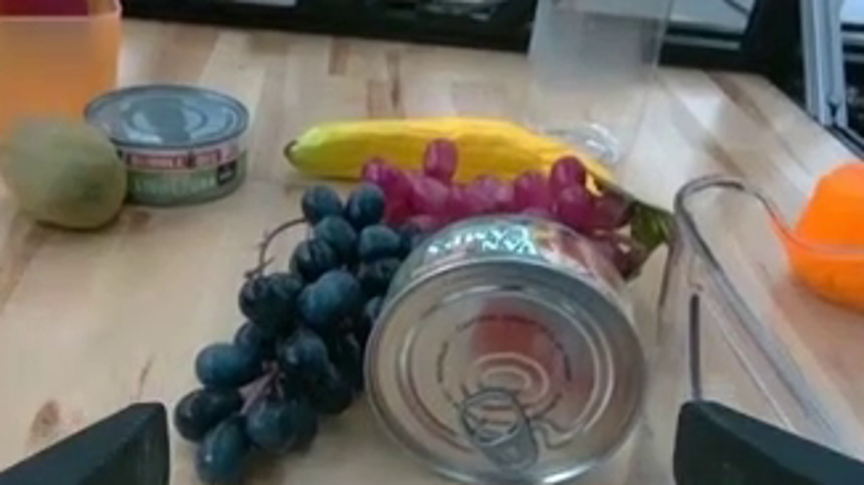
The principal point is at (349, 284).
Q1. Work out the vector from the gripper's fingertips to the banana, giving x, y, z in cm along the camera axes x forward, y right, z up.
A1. [34.5, 6.8, 9.2]

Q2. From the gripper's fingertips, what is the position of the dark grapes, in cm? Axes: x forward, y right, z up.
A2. [18.7, -3.1, 0.3]

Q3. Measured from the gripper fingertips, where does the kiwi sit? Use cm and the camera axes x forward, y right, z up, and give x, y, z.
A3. [27.0, -13.5, 6.7]

